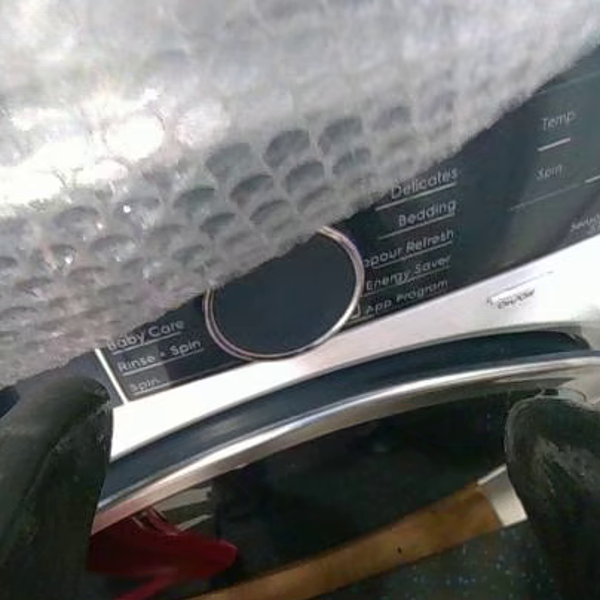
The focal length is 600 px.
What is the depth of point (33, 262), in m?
0.10
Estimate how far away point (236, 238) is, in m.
0.12
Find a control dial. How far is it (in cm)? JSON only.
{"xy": [284, 308], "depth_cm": 19.6}
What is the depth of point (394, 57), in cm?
9.6
